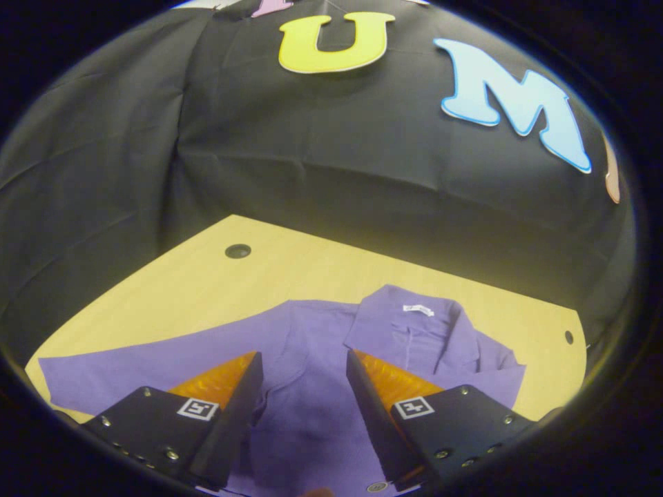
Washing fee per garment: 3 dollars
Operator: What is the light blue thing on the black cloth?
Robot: A letter M
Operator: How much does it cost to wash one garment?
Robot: It costs 3 dollars to wash one garment.
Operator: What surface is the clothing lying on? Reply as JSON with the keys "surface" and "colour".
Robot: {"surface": "table", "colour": "light wood"}
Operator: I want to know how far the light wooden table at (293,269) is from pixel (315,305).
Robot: Estimated: 11.6 cm.
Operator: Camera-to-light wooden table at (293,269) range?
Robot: 39.4 cm or so.
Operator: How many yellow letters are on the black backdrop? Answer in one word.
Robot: One
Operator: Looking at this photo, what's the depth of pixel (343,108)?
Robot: 36.7 cm, roughly.
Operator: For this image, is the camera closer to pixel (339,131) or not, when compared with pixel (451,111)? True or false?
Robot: False
